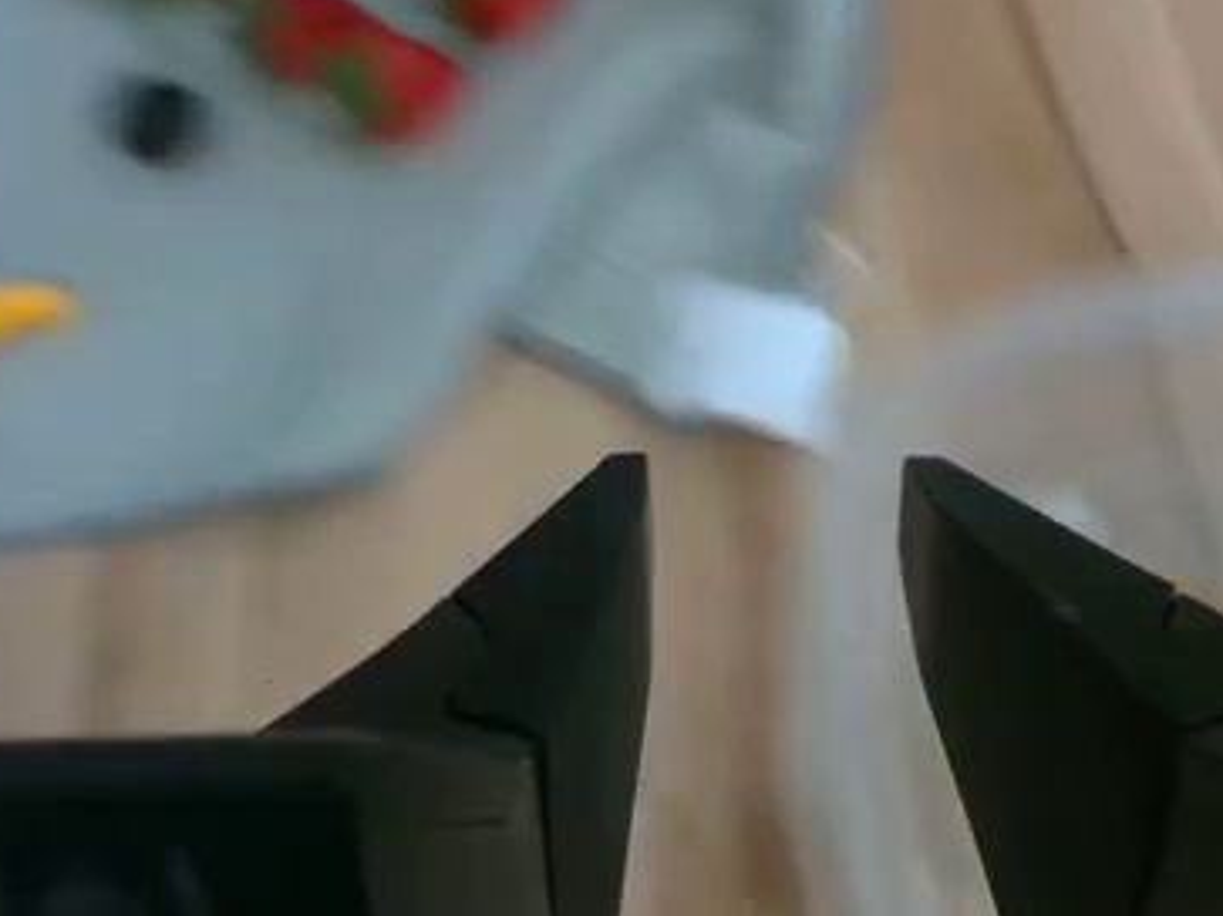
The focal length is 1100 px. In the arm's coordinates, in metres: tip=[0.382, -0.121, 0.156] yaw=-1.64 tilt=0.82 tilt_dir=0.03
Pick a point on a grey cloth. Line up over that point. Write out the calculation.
Grey cloth: at (294, 271)
Spot straight below the gripper: (819, 702)
Gap right in the picture ≈ -0.139 m
Gap up in the picture ≈ 0.114 m
Picture right, in the arm's axes = (cos(yaw), sin(yaw)) = (cos(-1.64), sin(-1.64)) = (-0.069, -0.998)
Picture up, in the arm's axes = (-sin(yaw), cos(yaw)) = (0.998, -0.069)
Move = gap right × picture right + gap up × picture up = -0.139 × (-0.069, -0.998) + 0.114 × (0.998, -0.069) = (0.123, 0.131) m
Goal = tip + move = (0.382, -0.121) + (0.123, 0.131) = (0.505, 0.010) m
Length of the move = √(0.123² + 0.131²) = 0.180 m
Lined up before the move (within 0.02 m)? 0.180 ≥ 0.02, so no
